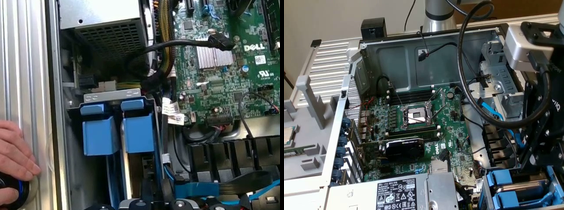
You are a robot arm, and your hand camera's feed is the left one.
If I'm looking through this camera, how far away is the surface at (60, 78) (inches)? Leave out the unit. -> 6.6
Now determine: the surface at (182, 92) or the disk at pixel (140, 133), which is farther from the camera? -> surface at (182, 92)
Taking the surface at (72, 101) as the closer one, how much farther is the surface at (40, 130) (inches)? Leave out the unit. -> 6.1
